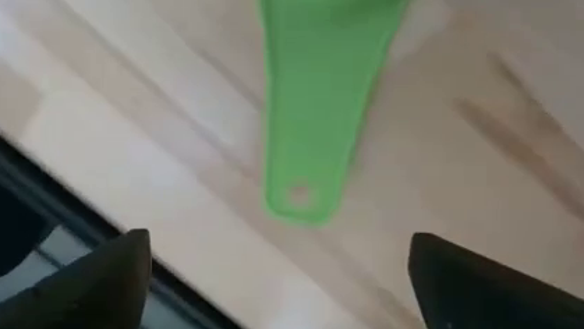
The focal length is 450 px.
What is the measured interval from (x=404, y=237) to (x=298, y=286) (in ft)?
0.206

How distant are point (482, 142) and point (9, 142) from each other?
21.6 centimetres

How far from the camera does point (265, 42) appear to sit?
0.140 meters

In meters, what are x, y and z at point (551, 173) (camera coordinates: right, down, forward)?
(0.085, 0.003, 0.157)

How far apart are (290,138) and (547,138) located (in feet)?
0.266

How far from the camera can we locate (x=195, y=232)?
0.716ft

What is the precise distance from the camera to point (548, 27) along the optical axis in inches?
5.15

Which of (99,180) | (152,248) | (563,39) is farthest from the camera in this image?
(152,248)

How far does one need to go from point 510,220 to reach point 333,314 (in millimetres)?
100

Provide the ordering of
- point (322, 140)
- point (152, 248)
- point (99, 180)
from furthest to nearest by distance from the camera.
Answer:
1. point (152, 248)
2. point (99, 180)
3. point (322, 140)

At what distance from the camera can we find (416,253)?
10.6cm

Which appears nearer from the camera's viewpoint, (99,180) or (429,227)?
(429,227)

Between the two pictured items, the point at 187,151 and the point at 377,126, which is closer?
the point at 377,126

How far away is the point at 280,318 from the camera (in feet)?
0.802

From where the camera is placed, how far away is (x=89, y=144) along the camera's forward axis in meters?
0.199

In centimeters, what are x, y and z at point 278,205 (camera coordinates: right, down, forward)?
(-0.6, 1.6, 17.4)

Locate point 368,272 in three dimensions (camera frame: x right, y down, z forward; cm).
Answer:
(3.4, 4.9, 20.6)

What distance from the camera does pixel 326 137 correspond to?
15.6cm

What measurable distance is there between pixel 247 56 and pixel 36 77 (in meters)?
0.098

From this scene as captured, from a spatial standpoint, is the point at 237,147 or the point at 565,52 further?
the point at 237,147

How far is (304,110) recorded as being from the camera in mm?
150

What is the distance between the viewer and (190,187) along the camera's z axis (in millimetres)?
200

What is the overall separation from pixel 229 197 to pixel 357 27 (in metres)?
0.096
